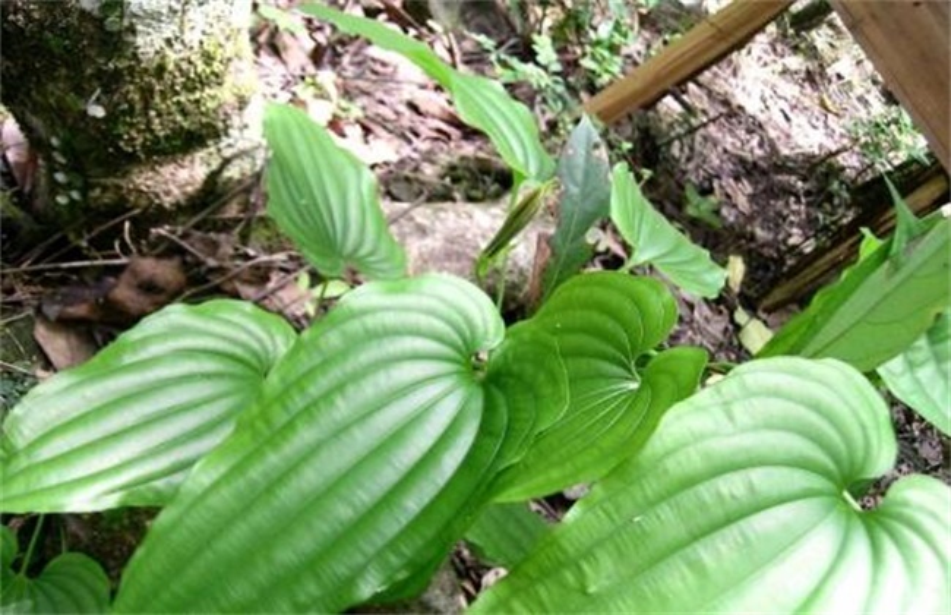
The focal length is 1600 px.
1. Can you tell how far the brown dead leaf at pixel x=145, y=287 is from the camera? Reply in plain English.
The depth at the brown dead leaf at pixel x=145, y=287 is 1.60 m.
2. Camera distance of the gray rock at pixel x=464, y=240? Reply in plain English.
The distance between the lens and the gray rock at pixel x=464, y=240 is 1.82 m.
3. What distance separates the dry fallen leaf at pixel x=63, y=343 from the brown dead leaf at pixel x=145, y=287? Reply in plain English.
The direct distance between the dry fallen leaf at pixel x=63, y=343 and the brown dead leaf at pixel x=145, y=287 works out to 0.10 m.
